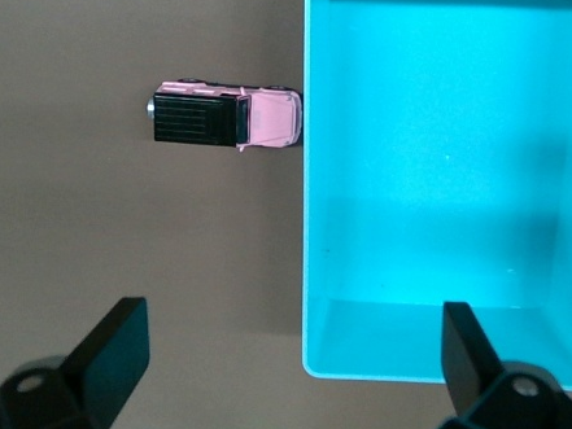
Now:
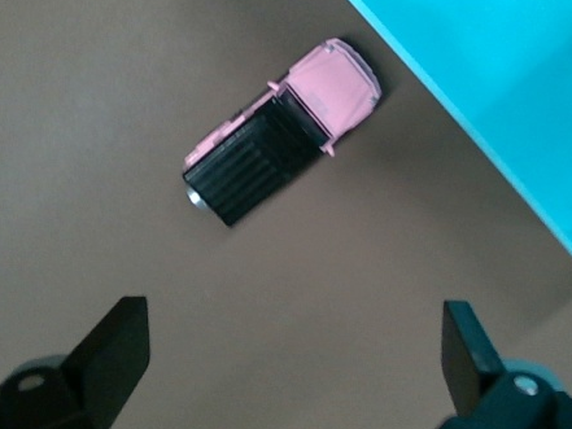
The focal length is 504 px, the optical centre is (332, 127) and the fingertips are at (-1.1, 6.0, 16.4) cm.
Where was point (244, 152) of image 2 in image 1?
[196, 111]
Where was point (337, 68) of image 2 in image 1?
[282, 111]
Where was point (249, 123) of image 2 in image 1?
[212, 99]
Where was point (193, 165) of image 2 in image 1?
[165, 93]
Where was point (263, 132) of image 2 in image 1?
[215, 110]
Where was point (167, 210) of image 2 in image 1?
[130, 96]
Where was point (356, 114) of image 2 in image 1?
[271, 142]
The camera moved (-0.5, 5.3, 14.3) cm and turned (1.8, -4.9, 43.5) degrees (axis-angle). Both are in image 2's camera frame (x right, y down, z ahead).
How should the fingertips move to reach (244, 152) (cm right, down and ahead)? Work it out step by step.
Same point in image 1: (196, 111)
Lens distortion: small
With the camera's turn undone = (196, 111) rotated by (-1.8, 4.9, -43.5) degrees = (269, 207)
Disparity in y = 207 - 152 = 55 px
Pixels from centre = 207 - 127 = 80 px
Depth = (focal length * move down - pixels from centre * move ahead) / disparity = (504 * 5.3 - 80 * 14.3) / 55 = (2671.2 - 1144) / 55 = 1527.2 / 55 = 27.8 cm
Right of the camera = (x - centre x) * depth / focal length = (244 - 332) * 27.8 / 504 = -4.9 cm
Down from the camera = (y - centre y) * depth / focal length = (152 - 127) * 27.8 / 504 = 1.4 cm
From the fingertips = (right, down, depth) - fingertips = (-4.9, 1.4, 27.8) - (-1.1, 6.0, 16.4) = (-3.8, -4.6, 11.4) cm
Between the fingers? no
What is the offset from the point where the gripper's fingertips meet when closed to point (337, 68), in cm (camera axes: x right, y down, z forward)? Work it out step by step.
Same point in image 1: (282, 111)
Lens distortion: small
With the camera's turn undone = (282, 111) rotated by (-1.8, 4.9, -43.5) degrees = (330, 148)
Disparity in y = 148 - 68 = 80 px
Pixels from centre = 148 - 127 = 21 px
Depth = (focal length * move down - pixels from centre * move ahead) / disparity = (504 * 5.3 - 21 * 14.3) / 80 = (2671.2 - 300.3) / 80 = 2370.9 / 80 = 29.6 cm
Right of the camera = (x - centre x) * depth / focal length = (337 - 332) * 29.6 / 504 = 0.3 cm
Down from the camera = (y - centre y) * depth / focal length = (68 - 127) * 29.6 / 504 = -3.5 cm
From the fingertips = (right, down, depth) - fingertips = (0.3, -3.5, 29.6) - (-1.1, 6.0, 16.4) = (1.4, -9.5, 13.2) cm
Between the fingers? no
